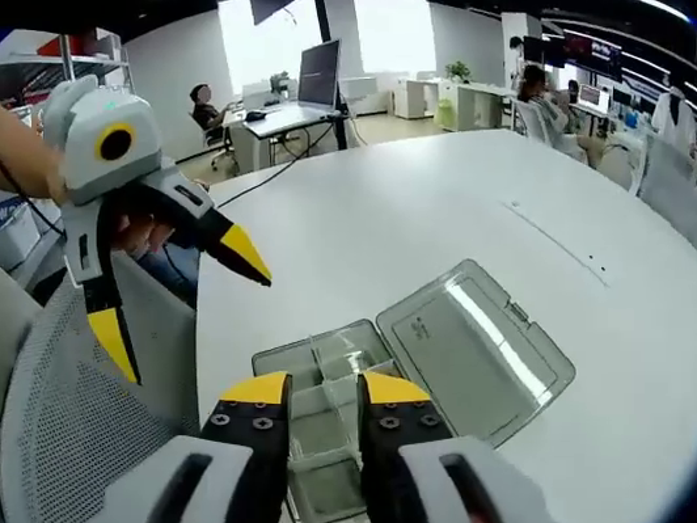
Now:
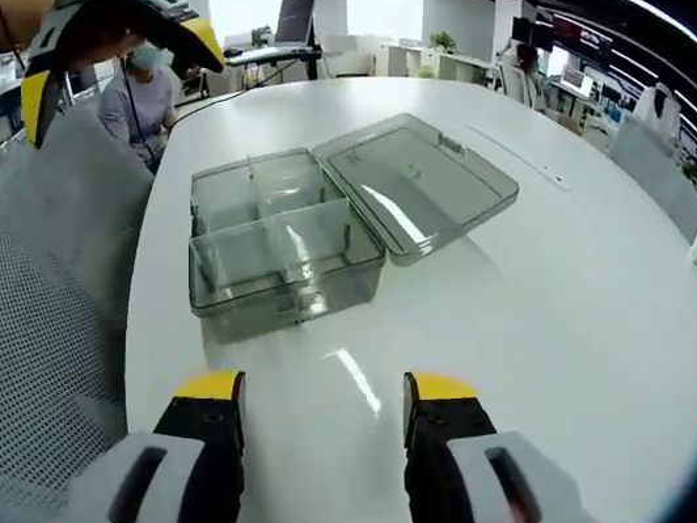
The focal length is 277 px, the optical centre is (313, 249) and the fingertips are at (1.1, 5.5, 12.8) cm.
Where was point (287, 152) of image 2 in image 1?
[350, 325]
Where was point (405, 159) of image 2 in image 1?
[473, 325]
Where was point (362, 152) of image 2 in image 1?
[427, 318]
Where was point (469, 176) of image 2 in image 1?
[531, 354]
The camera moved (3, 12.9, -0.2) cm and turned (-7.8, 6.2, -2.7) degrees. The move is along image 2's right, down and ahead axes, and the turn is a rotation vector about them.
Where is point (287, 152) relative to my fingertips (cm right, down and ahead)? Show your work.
Match in image 1: (350, 325)
Lens distortion: small
Corrected for the turn = (350, 325) rotated by (7.8, -6.2, 2.7) degrees = (317, 286)
Parallax in y = 286 - 152 = 134 px
Pixels from centre = 286 - 249 = 37 px
Depth = (focal length × move down - pixels from centre × move ahead) / parallax = (277 × 12.9 - 37 × (-0.2)) / 134 = (3573.3 - (-7.4)) / 134 = 3580.7 / 134 = 26.7 cm
Right of the camera ≈ -2.7 cm
Down from the camera ≈ -9.8 cm
From the fingertips = (right, down, depth) - fingertips = (-2.7, -9.8, 26.7) - (1.1, 5.5, 12.8) = (-3.8, -15.3, 13.9) cm
If I closed now, would that point be between the fingertips? no
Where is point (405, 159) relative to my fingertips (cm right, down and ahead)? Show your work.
Match in image 1: (473, 325)
Lens distortion: too large to triangulate
Depth by eye ≈ 23.3 cm
Right of the camera ≈ 8.3 cm
Down from the camera ≈ -8.2 cm
From the fingertips = (right, down, depth) - fingertips = (8.3, -8.2, 23.3) - (1.1, 5.5, 12.8) = (7.2, -13.7, 10.5) cm
If I closed now, would that point be between the fingertips? no
